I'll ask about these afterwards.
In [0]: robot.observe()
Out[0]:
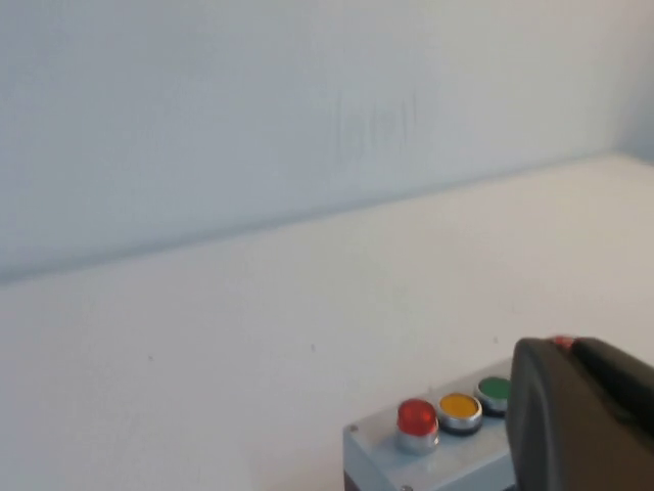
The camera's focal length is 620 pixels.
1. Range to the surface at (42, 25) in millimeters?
roughly 559 mm
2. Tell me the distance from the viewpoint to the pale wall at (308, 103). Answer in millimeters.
roughly 698 mm
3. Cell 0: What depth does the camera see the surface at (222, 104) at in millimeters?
roughly 658 mm
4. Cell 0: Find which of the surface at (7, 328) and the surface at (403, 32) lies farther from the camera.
the surface at (403, 32)
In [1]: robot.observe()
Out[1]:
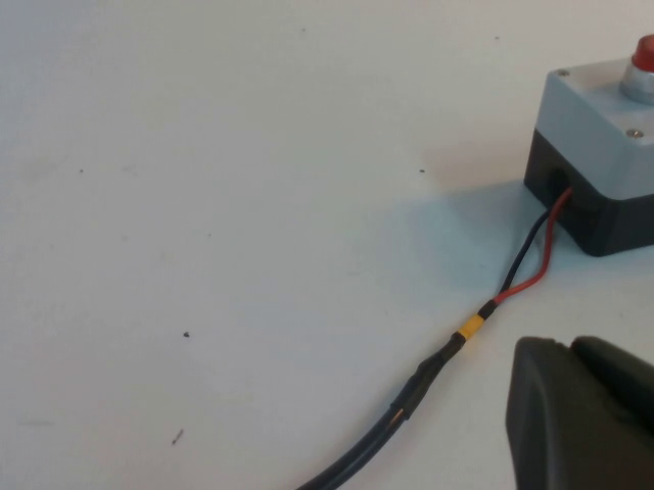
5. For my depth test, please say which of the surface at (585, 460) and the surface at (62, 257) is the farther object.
the surface at (62, 257)
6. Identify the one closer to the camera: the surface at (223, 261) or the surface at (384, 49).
the surface at (223, 261)
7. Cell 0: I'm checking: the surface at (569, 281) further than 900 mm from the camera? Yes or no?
no
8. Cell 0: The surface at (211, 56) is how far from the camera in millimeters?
roughly 632 mm
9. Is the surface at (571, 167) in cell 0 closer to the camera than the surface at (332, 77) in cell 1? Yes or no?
no
